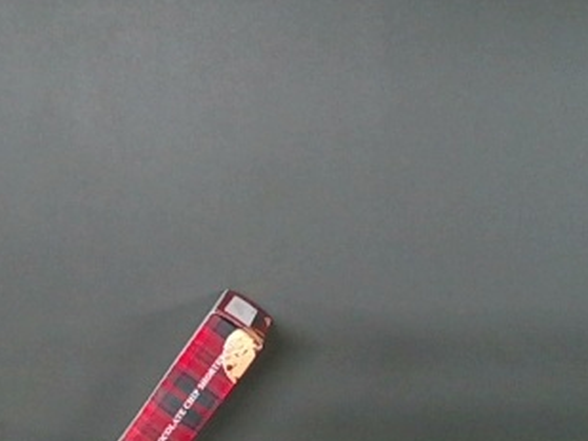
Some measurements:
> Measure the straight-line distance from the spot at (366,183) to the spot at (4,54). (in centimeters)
28.3
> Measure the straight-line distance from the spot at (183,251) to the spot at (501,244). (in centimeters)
23.3
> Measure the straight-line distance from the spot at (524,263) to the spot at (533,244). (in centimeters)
1.5
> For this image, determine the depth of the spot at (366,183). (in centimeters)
54.5
